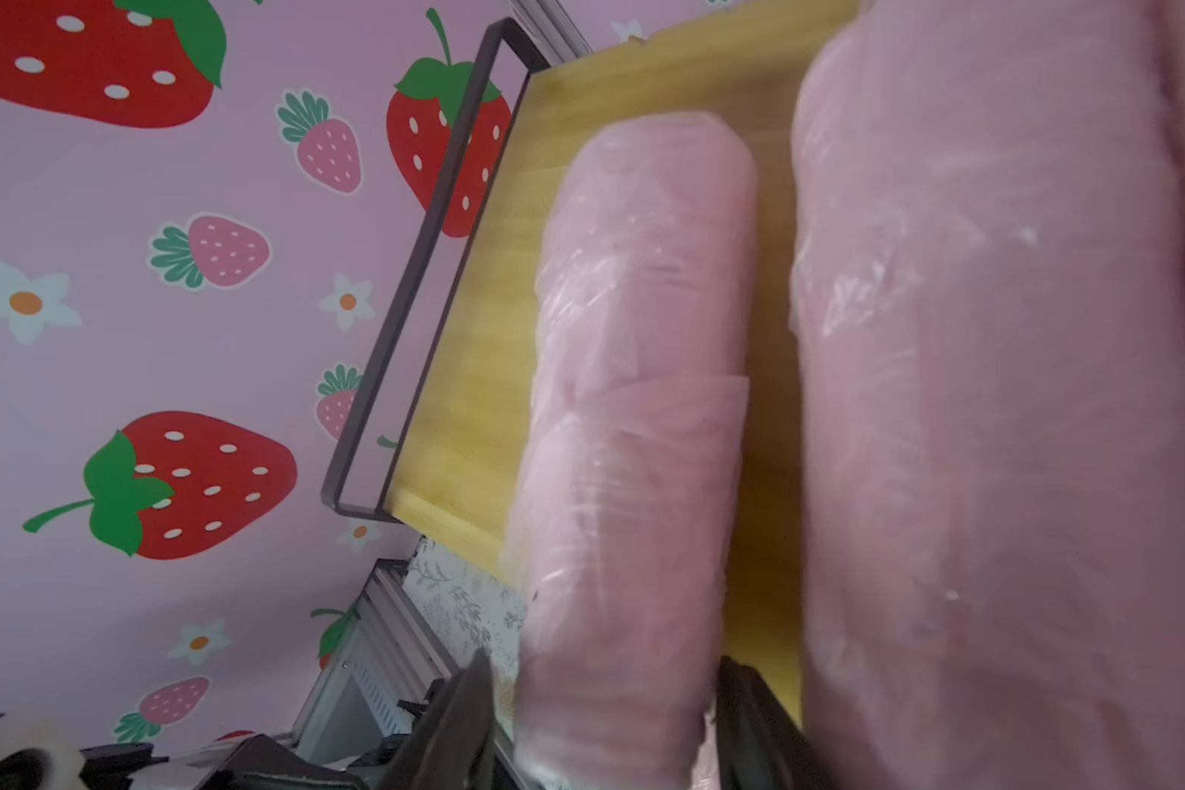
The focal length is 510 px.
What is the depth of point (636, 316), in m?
0.117
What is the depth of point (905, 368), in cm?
8.2
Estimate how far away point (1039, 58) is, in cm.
7.8
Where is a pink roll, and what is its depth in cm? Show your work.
Location: (639, 407)
Endpoints: (589, 789), (668, 115)
Apparent size = sqrt((668 - 589)^2 + (789 - 115)^2) = 679 px
Actual size ≈ 13.7 cm
Distance from the camera = focal length * actual size / apparent size = 510 * 13.7 / 679 = 10.3 cm
